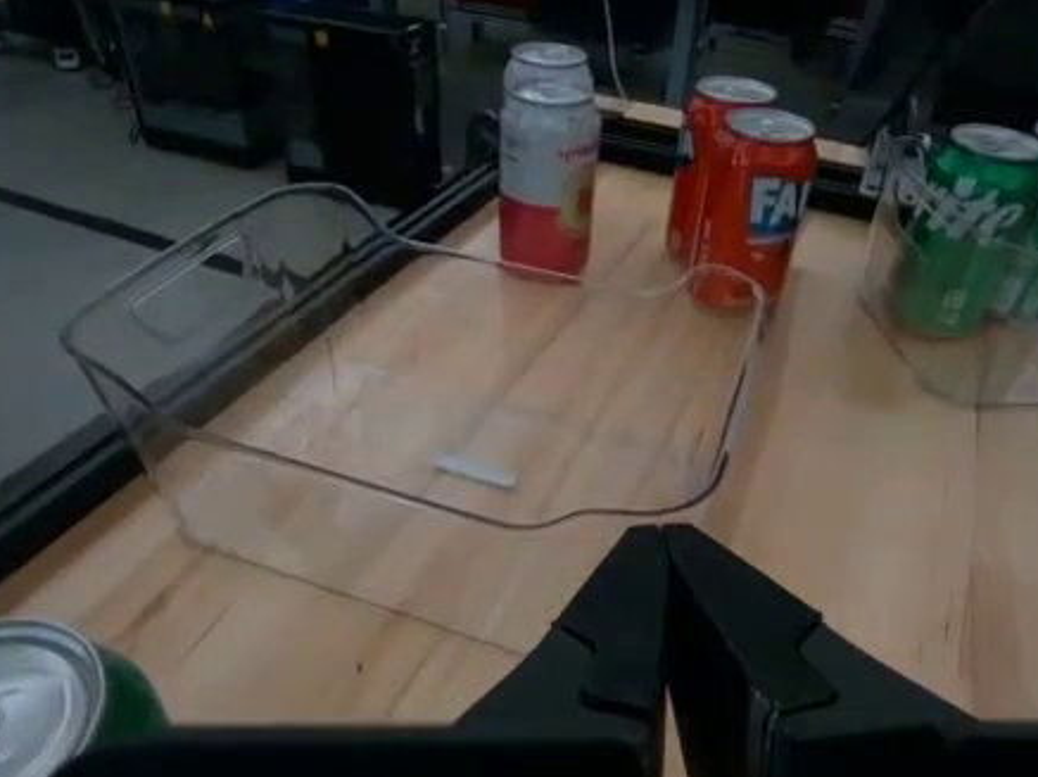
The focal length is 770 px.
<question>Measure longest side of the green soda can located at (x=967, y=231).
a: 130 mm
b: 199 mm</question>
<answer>a</answer>
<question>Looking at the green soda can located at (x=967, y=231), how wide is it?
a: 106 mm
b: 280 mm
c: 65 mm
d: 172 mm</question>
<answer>c</answer>
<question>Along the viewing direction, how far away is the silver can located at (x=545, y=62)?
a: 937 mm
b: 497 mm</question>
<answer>b</answer>
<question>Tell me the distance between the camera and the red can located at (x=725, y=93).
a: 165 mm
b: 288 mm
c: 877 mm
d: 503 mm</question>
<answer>d</answer>
